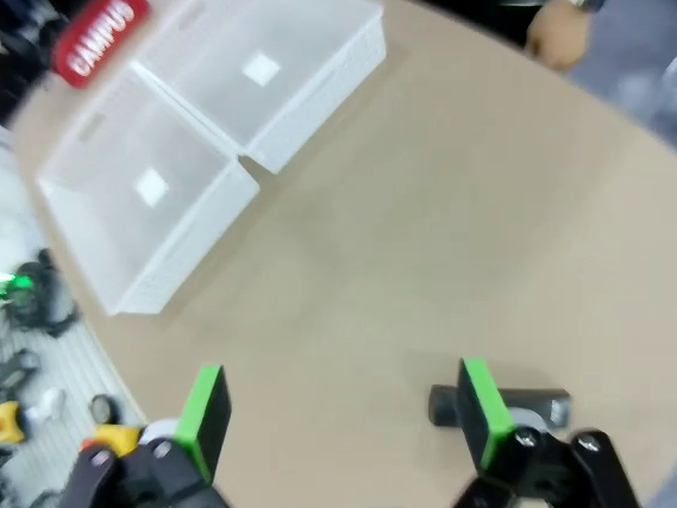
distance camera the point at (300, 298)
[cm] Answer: 42.4 centimeters.
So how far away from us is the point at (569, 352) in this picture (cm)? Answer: 33.2 centimeters.
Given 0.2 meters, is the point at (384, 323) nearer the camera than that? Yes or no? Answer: No.
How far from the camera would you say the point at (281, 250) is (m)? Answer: 0.445 meters.
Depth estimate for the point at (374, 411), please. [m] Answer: 0.373 meters.
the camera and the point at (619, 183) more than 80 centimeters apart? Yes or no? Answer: No.
